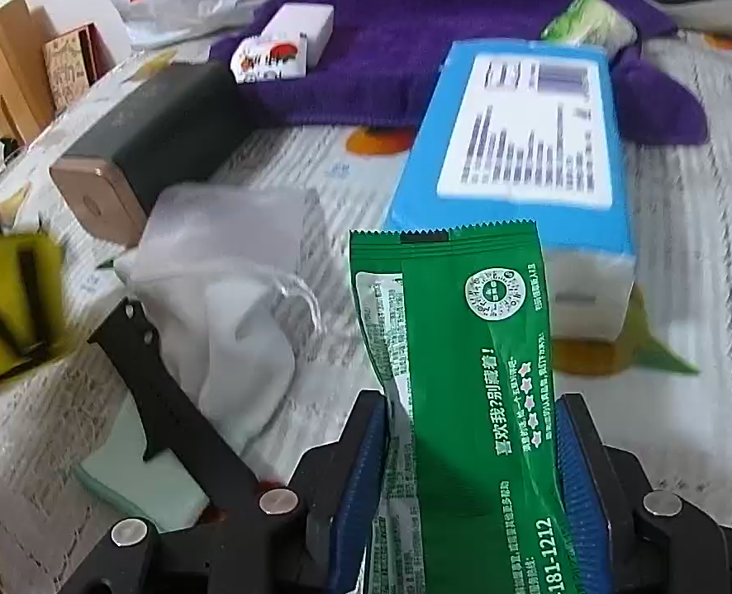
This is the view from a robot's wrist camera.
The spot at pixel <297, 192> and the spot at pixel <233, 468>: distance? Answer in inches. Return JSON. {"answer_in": 6.6}
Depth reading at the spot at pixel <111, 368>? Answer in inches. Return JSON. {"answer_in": 9.4}
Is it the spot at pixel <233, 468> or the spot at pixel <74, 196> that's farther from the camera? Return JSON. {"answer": "spot at pixel <74, 196>"}
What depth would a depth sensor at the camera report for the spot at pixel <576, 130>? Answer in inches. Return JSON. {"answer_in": 7.4}
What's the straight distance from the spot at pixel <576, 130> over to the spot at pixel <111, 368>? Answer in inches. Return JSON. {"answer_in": 9.8}
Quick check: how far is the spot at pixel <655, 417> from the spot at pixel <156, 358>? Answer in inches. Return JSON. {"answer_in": 8.5}
